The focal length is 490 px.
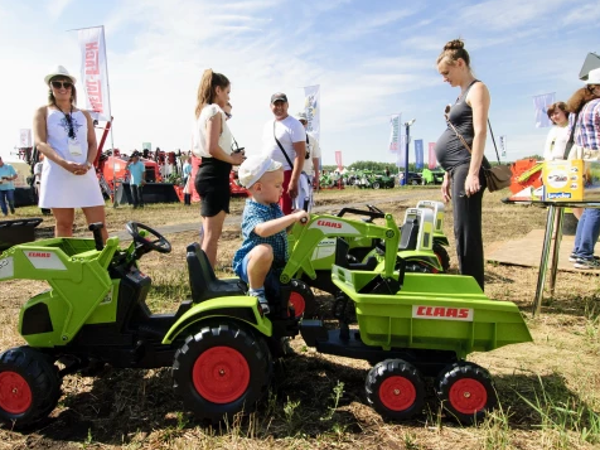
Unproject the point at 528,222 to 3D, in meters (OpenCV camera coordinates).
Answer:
(4.81, -0.06, 10.49)

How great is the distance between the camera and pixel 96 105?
47.9ft

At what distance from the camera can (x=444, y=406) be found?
2.29m

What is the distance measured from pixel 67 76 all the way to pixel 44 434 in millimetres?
2679

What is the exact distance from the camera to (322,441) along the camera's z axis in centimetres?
211

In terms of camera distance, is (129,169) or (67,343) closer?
(67,343)

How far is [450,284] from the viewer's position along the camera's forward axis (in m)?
2.80

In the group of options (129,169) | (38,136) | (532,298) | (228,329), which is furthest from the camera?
(129,169)

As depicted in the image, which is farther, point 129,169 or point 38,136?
point 129,169

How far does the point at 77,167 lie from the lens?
3.76 metres

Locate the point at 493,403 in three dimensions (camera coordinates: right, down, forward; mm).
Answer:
(877, 813, 2266)

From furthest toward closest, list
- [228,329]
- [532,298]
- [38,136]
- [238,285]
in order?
1. [532,298]
2. [38,136]
3. [238,285]
4. [228,329]

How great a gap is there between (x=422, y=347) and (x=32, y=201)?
65.0 feet

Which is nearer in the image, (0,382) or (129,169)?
(0,382)

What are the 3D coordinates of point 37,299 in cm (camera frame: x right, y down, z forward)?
(-133, 38, 243)

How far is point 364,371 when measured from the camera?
2.90 meters

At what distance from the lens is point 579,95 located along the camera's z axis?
508 centimetres

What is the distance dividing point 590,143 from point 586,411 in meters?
3.39

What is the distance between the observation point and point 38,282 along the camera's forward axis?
5.62 metres

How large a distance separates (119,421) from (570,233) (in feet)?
25.7

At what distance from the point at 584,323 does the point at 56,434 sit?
140 inches

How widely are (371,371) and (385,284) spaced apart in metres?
0.49

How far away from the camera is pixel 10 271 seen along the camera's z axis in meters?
2.30
